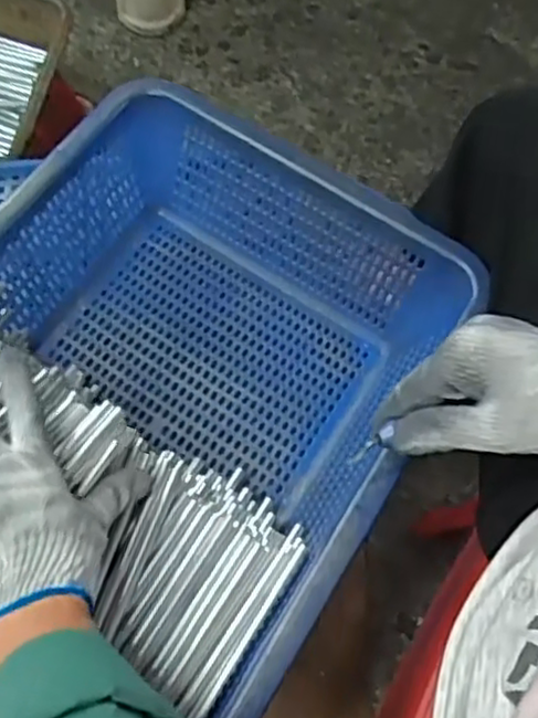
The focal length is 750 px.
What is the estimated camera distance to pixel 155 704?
0.351m

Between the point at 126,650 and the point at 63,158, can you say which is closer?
the point at 126,650

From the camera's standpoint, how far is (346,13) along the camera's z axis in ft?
3.789

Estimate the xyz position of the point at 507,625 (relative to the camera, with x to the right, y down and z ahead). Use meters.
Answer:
(0.112, 0.125, 0.368)

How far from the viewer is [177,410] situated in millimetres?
637

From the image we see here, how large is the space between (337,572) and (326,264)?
10.79 inches

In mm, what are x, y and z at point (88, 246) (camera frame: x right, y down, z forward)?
(-160, -100, 657)

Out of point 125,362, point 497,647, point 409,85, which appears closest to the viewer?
point 497,647

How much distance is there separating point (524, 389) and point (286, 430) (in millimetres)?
272

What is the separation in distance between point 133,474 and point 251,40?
0.826m

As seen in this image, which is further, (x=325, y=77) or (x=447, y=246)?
(x=325, y=77)

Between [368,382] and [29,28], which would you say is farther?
[29,28]

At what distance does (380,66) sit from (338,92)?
0.083m

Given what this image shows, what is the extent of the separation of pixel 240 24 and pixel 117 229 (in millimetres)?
595

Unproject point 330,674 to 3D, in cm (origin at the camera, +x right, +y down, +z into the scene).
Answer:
(6.2, 32.2, 79.4)

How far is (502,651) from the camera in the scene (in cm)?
36.4

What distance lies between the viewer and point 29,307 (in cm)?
62.8

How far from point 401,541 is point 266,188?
1.391 ft

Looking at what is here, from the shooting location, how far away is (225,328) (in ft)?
2.197

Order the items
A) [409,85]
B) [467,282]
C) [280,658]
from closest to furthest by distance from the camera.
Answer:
[280,658]
[467,282]
[409,85]

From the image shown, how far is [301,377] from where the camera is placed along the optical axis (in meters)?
0.658

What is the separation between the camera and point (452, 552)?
32.61 inches

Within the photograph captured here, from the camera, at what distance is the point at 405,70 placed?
3.641ft
